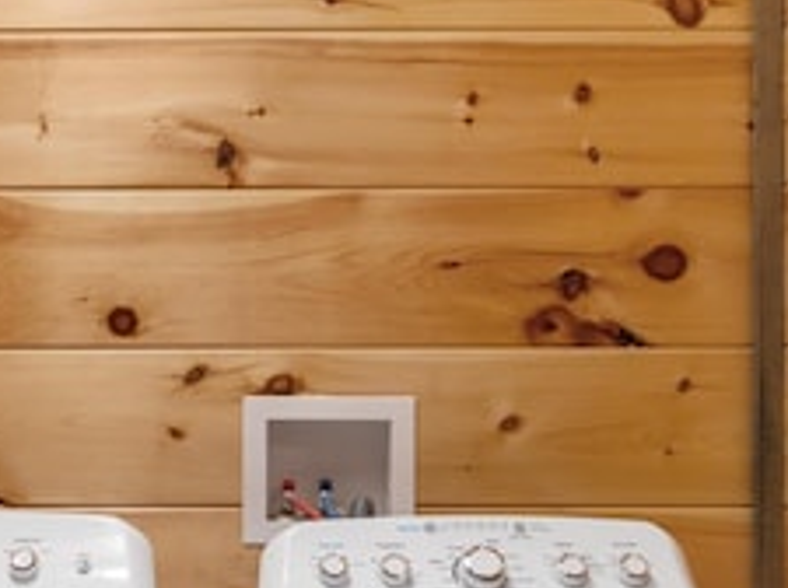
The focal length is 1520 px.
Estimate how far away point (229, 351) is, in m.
2.289
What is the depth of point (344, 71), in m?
2.282
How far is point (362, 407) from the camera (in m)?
2.275
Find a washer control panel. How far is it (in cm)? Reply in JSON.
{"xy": [478, 575], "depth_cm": 195.1}
